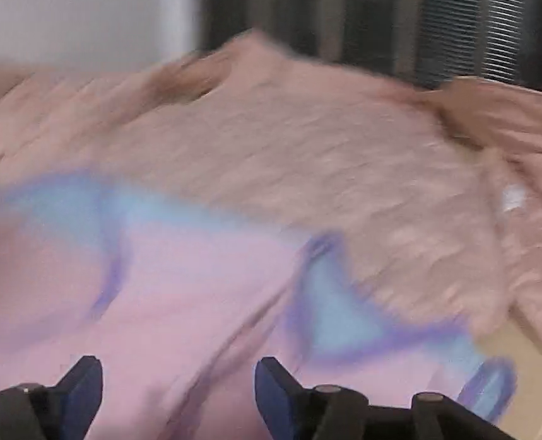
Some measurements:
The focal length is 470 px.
Q: What's the camera's distance to the spot at (508,98) in centimetres? Return JSON.
A: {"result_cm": 52.7}
Q: Check whether the distance from the camera to the spot at (103,129) exceeds 22 cm. Return JSON.
A: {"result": true}
Q: Give the 3D distance separating the spot at (103,129) and the spot at (503,187). Report lengths in centimetres. Return JSON.
A: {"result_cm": 46.9}
Q: Along the viewing direction, how far away is the spot at (503,187) in centimetres? Return JSON.
A: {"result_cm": 46.6}
Q: distance camera the spot at (467,230)
Report lengths in centimetres. Return JSON.
A: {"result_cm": 40.4}
Q: How far into the scene is the spot at (302,302), counting from the camera in centimetres? Return JSON.
A: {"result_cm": 30.2}
Q: Not the pixel distance, the real one: how far is the spot at (302,302) from the spot at (382,293) in centimetres? Return JSON.
A: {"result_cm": 5.9}
Q: Estimate the camera's range to the spot at (382,293). Report lengths in centimetres. Return JSON.
A: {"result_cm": 31.6}
